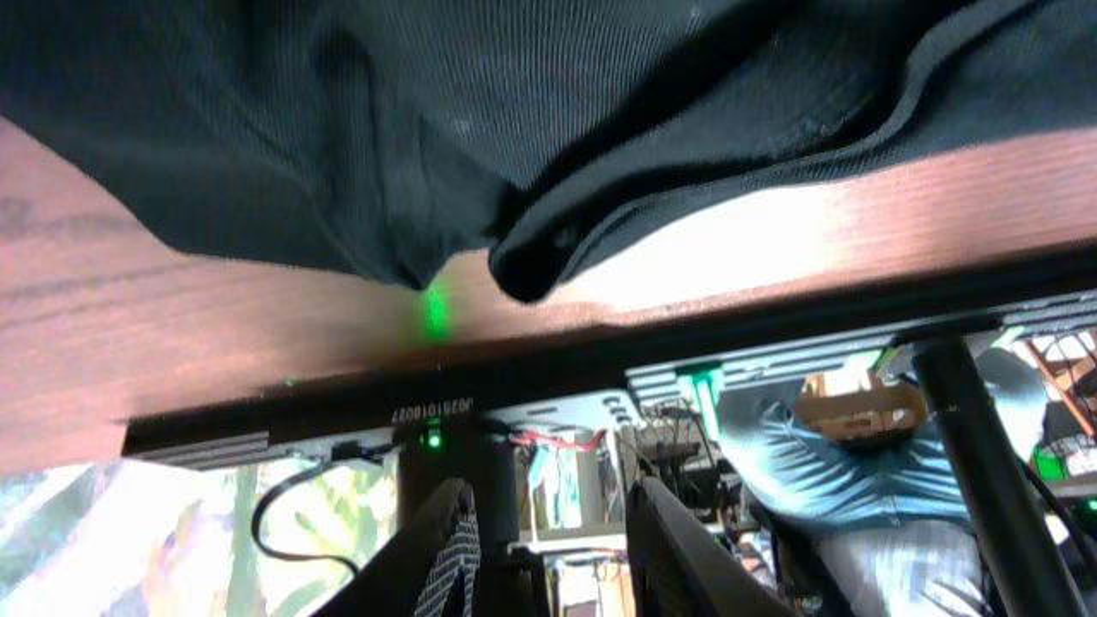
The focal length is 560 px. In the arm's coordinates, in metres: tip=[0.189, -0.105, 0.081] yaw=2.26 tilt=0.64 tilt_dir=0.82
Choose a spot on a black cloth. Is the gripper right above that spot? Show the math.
Black cloth: pixel (348, 136)
Where the gripper would land: (521, 188)
Error right in the picture ≈ -0.034 m
Error up in the picture ≈ 0.017 m
Picture right, in the arm's axes = (cos(yaw), sin(yaw)) = (cos(2.26), sin(2.26)) = (-0.636, 0.772)
Picture up, in the arm's axes = (-sin(yaw), cos(yaw)) = (-0.772, -0.636)
Move = error right × picture right + error up × picture up = -0.034 × (-0.636, 0.772) + 0.017 × (-0.772, -0.636) = (0.008, -0.037) m
New position = tip + move = (0.189, -0.105) + (0.008, -0.037) = (0.197, -0.142) m
Distance to move = √(0.008² + (-0.037)²) = 0.038 m
Lined up (within 0.02 m)? 0.038 ≥ 0.02, so no
